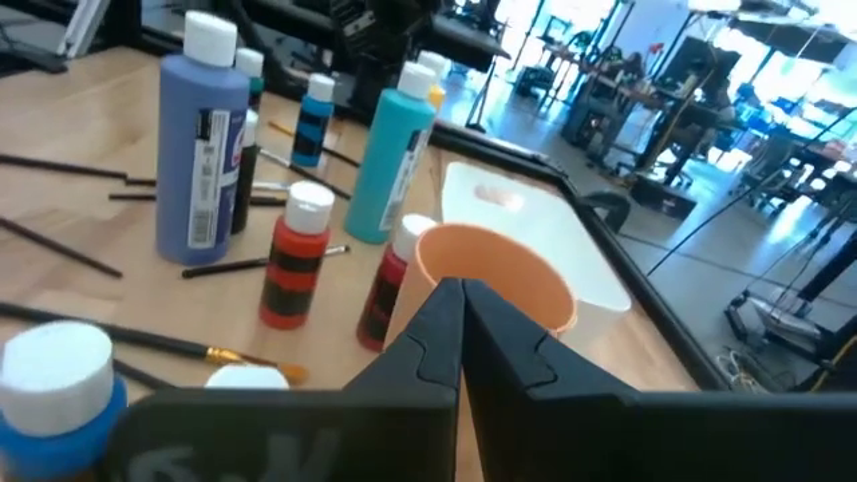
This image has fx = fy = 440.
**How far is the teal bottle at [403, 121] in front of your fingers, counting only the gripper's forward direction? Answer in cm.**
About 27.3cm, forward only.

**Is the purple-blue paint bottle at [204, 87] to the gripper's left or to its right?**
For the purple-blue paint bottle at [204, 87], it's left.

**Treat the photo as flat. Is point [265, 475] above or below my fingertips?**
In the photo, point [265, 475] is below the fingertips.

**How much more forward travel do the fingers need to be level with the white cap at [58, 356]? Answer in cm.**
Around 1.1cm to go.

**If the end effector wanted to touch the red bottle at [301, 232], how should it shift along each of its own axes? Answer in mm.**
Shift 84mm left, 29mm down and 147mm forward.

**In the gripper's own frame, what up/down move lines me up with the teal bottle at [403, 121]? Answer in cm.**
You'd move 2.4cm up.

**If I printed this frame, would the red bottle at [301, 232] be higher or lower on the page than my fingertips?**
The red bottle at [301, 232] is higher in the frame.

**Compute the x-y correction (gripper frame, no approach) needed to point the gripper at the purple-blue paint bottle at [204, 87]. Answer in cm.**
It's 13.8cm left and 5.2cm up.

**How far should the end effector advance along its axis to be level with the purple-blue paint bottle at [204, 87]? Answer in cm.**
16.8cm.

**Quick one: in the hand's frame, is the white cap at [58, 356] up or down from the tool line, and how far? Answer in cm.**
You'd move 2.1cm down.

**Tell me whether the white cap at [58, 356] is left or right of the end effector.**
My answer: left.

